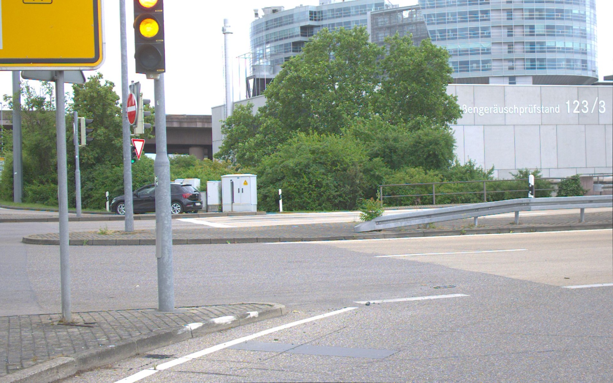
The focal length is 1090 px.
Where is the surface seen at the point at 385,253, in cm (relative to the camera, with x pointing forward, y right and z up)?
(2037, 150, -121)

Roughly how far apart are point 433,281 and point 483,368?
6.95 m

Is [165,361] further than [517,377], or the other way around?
[165,361]

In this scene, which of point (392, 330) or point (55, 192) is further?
point (55, 192)

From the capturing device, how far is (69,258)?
19.8 metres

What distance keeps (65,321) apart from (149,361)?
2.07 m

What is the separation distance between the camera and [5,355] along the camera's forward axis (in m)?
8.42

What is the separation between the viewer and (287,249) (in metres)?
21.8

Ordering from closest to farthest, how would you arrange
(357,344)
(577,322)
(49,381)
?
1. (49,381)
2. (357,344)
3. (577,322)

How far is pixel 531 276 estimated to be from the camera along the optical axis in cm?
1587

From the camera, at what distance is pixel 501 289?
14.3 metres

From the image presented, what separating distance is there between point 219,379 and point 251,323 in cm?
289

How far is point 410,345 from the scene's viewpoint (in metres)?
9.61

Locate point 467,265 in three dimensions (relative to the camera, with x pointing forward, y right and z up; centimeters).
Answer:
(1789, 267, -126)

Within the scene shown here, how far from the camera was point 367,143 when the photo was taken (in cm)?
5411

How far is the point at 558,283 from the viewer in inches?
588

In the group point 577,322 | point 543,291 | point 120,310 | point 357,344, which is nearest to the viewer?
point 357,344

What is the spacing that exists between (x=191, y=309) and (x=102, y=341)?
296 cm

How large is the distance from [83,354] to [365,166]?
141 ft

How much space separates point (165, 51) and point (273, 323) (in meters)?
2.93

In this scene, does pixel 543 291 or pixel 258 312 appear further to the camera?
pixel 543 291

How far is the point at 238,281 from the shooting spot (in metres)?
15.6

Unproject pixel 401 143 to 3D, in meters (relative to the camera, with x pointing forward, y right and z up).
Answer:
(53.61, 4.75, 2.14)
